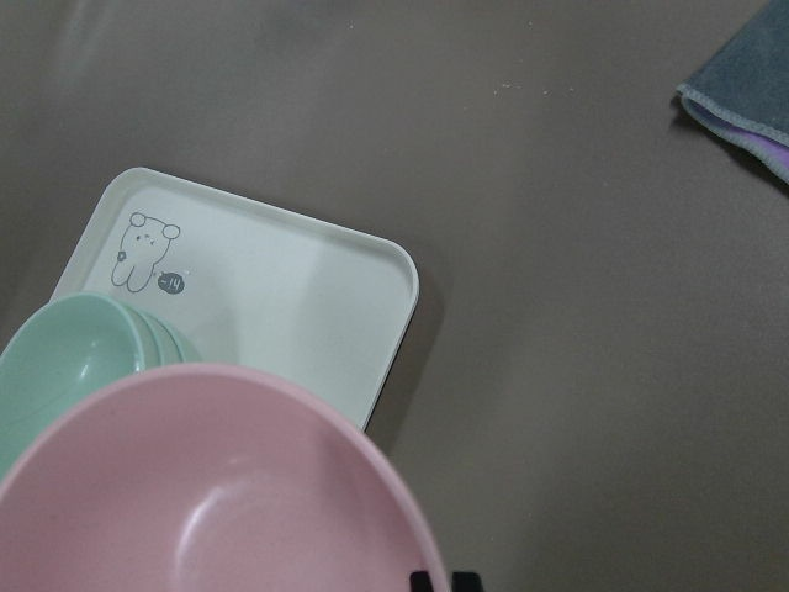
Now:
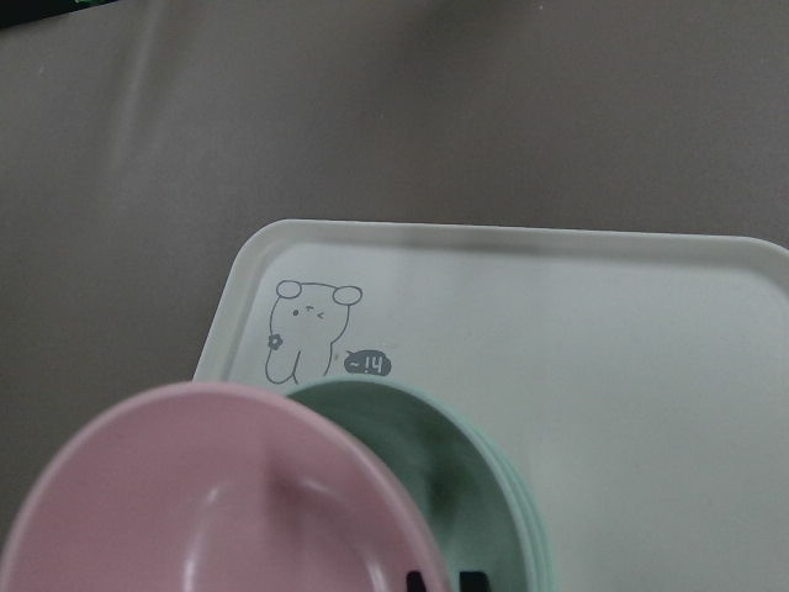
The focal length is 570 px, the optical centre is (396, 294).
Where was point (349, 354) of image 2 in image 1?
[162, 274]
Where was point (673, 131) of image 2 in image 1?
[391, 152]
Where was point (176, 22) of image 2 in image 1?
out of view
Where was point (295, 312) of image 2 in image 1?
[138, 237]
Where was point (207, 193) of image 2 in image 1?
[103, 131]
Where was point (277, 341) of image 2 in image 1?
[123, 256]
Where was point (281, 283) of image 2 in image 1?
[134, 214]
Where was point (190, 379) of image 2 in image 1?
[67, 272]
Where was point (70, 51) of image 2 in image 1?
out of view
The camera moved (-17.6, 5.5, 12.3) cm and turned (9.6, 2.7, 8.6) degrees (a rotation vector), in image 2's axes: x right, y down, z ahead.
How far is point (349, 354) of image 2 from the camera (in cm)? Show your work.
Same point in image 1: (162, 274)
Lens distortion: small
With the camera's turn undone = (162, 274) rotated by (-9.6, -2.7, -8.6) degrees = (133, 409)
Parallax in x = 133 - 349 = -216 px
Pixels from centre = 133 - 396 = -263 px
Depth = (focal length * move right - pixels from centre * move ahead) / parallax = (570 * (-17.6) - (-263) * 12.3) / (-216) = (-10032 - (-3234.9)) / (-216) = -6797.1 / (-216) = 31.5 cm
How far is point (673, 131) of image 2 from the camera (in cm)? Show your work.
Same point in image 1: (391, 152)
Lens distortion: small
With the camera's turn undone = (391, 152) rotated by (-9.6, -2.7, -8.6) degrees = (351, 254)
Parallax in x = 351 - 673 = -322 px
Pixels from centre = 351 - 396 = -45 px
Depth = (focal length * move right - pixels from centre * move ahead) / parallax = (570 * (-17.6) - (-45) * 12.3) / (-322) = (-10032 - (-553.5)) / (-322) = -9478.5 / (-322) = 29.4 cm
